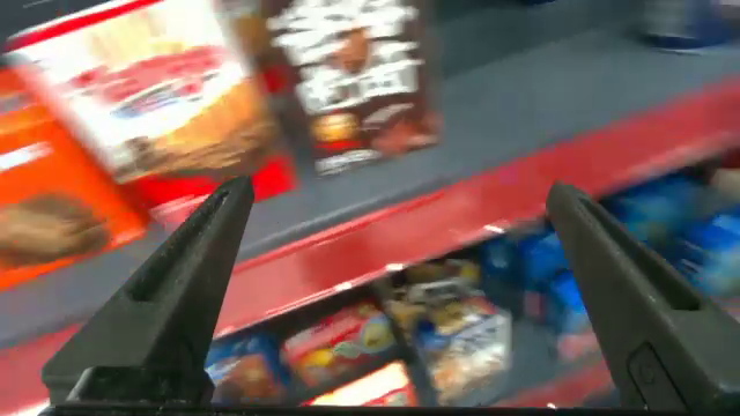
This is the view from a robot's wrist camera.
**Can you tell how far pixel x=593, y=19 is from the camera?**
38.0 centimeters

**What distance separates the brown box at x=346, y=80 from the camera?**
23.2 centimeters

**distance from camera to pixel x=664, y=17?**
30.7 centimeters

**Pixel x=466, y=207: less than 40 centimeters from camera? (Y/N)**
Y

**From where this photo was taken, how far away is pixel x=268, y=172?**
26.5 centimeters

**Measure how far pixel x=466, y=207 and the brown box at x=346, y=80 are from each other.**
10.9 centimeters

